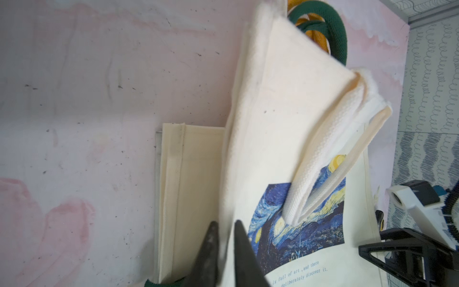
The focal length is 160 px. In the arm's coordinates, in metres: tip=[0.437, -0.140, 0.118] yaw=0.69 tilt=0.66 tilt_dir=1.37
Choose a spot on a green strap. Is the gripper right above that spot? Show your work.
Green strap: pixel (325, 12)
Where the gripper would land: (226, 230)
Offset right in the picture ≈ 0.158 m
Offset up in the picture ≈ 0.183 m
Picture right, in the arm's axes = (cos(yaw), sin(yaw)) = (cos(0.69), sin(0.69)) = (0.771, 0.637)
Picture up, in the arm's axes = (-sin(yaw), cos(yaw)) = (-0.637, 0.771)
Move = offset right × picture right + offset up × picture up = 0.158 × (0.771, 0.637) + 0.183 × (-0.637, 0.771) = (0.005, 0.242) m
Target = tip + move = (0.437, -0.140) + (0.005, 0.242) = (0.442, 0.102) m
Distance to move = √(0.005² + 0.242²) = 0.242 m
Lined up (within 0.02 m)? 0.242 ≥ 0.02, so no
